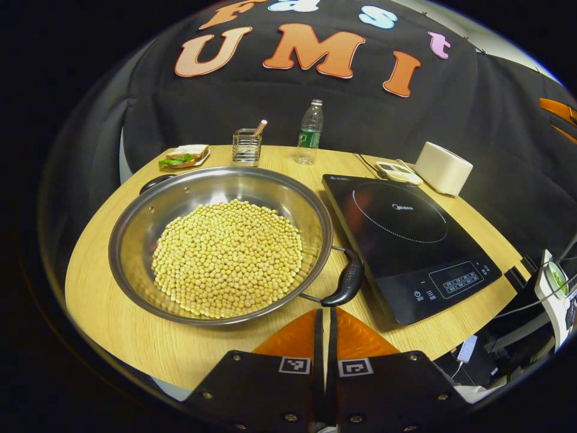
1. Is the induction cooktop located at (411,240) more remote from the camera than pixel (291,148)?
no
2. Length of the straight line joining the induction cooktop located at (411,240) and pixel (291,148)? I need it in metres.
0.573 metres
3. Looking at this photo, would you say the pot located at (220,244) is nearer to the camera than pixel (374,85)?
yes
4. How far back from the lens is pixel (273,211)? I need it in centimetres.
30.6 centimetres
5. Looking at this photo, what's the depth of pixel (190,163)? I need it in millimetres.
453 millimetres
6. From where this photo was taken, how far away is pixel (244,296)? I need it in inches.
7.9 inches
